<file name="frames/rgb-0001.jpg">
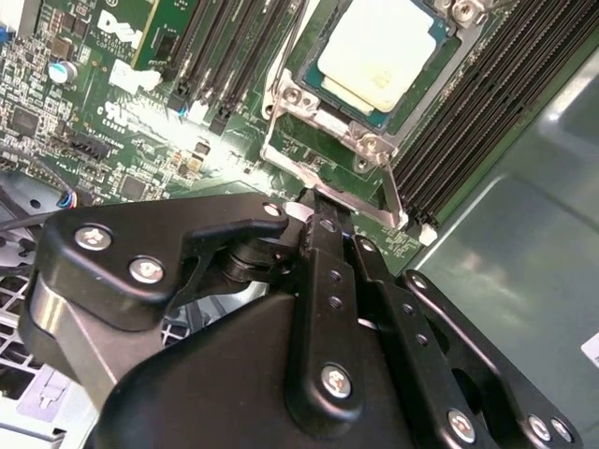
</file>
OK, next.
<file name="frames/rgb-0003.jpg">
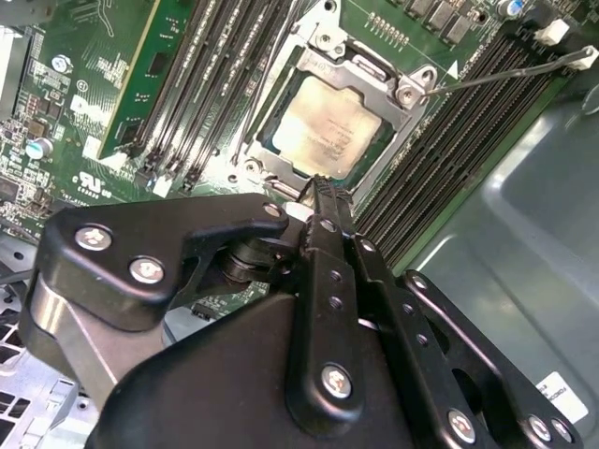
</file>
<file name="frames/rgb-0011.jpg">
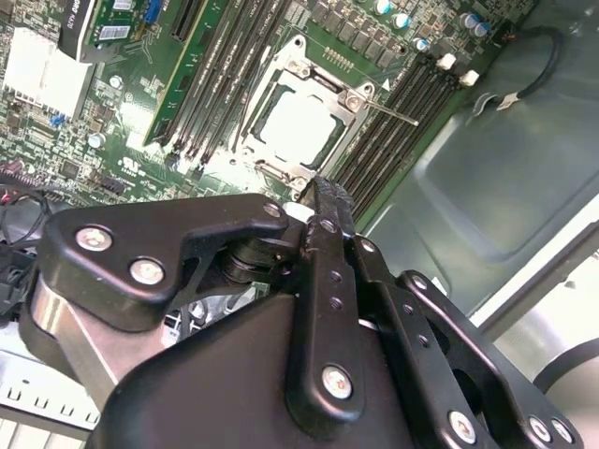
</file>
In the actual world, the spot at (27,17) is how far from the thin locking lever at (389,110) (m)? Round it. 0.24 m
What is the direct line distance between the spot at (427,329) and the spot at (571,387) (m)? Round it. 0.28 m
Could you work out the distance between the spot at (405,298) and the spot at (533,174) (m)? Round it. 0.13 m
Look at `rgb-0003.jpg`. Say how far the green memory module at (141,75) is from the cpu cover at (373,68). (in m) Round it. 0.10 m
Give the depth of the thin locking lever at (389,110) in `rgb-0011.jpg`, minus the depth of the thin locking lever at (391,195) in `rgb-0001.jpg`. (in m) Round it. 0.06 m
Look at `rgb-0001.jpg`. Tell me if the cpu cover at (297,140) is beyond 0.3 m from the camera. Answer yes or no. no
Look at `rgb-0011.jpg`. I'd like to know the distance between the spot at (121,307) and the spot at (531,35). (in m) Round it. 0.27 m
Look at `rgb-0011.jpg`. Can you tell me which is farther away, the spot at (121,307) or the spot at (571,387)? the spot at (571,387)
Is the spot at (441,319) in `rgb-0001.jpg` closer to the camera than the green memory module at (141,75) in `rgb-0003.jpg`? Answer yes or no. yes
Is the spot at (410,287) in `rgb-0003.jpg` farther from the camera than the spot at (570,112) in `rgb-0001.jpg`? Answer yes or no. no
